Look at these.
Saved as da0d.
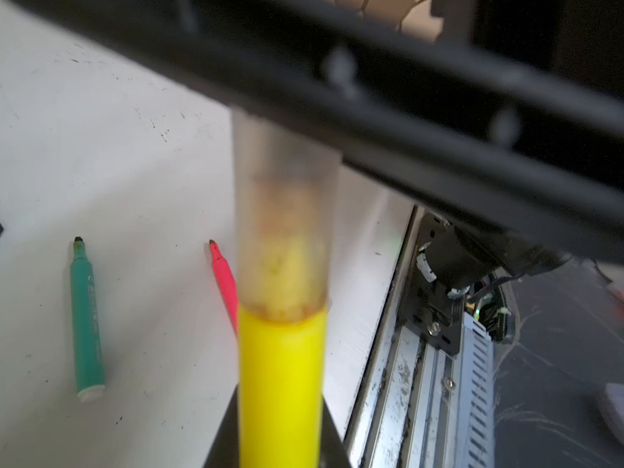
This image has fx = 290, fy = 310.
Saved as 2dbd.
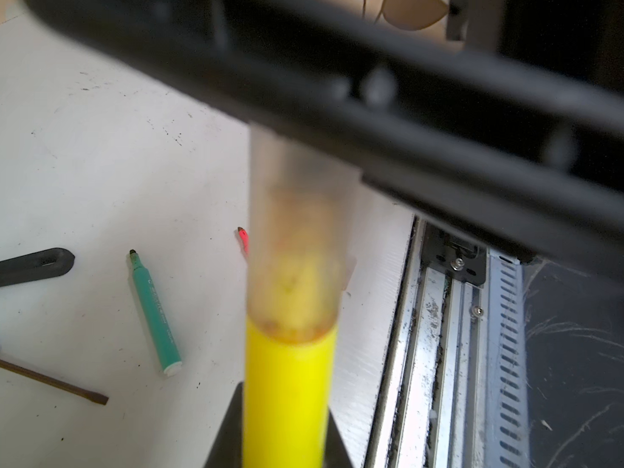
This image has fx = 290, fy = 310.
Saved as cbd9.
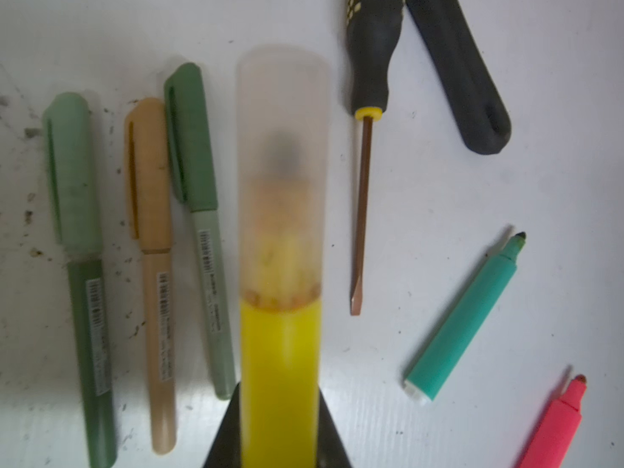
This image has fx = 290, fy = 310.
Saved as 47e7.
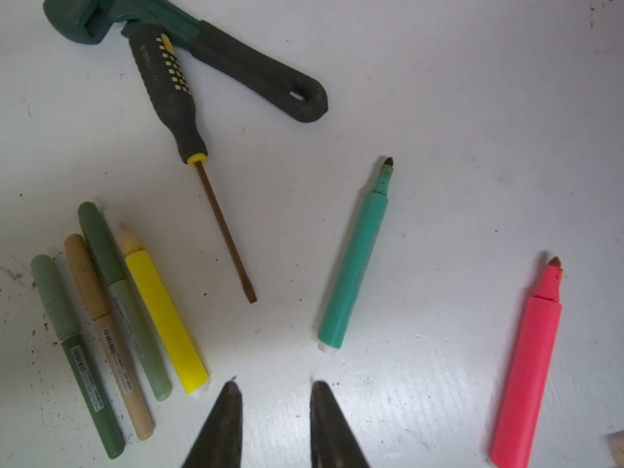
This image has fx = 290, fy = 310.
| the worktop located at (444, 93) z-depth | 203 mm. |
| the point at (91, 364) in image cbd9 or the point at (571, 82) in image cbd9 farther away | The point at (571, 82) in image cbd9. |
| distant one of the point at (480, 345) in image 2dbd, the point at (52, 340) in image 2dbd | The point at (480, 345) in image 2dbd. |
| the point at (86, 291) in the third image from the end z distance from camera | 242 mm. |
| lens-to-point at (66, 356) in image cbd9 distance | 103 mm. |
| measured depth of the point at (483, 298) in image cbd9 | 178 mm. |
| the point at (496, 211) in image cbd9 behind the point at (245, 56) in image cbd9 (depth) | 66 mm. |
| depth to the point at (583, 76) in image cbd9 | 236 mm. |
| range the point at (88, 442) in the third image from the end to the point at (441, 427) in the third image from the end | 286 mm. |
